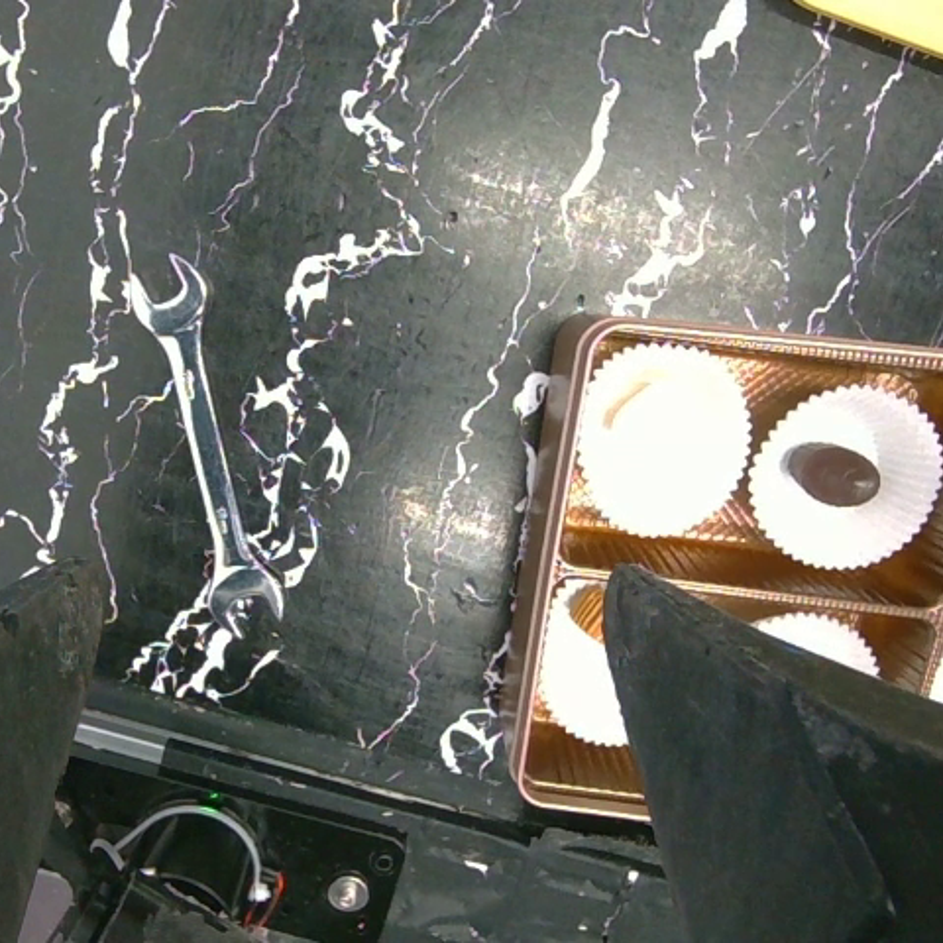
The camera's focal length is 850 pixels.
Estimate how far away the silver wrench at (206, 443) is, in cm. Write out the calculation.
Real span ≈ 14.1 cm
Edge pixels: (169, 299), (248, 601)
Apparent span = √((248 − 169)² + (601 − 299)²) = 312 px
Distance from the camera = focal length × real span / apparent span = 850 × 14.1 / 312 = 38.4 cm
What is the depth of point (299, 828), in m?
0.422
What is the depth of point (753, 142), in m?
0.342
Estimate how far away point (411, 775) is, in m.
0.415
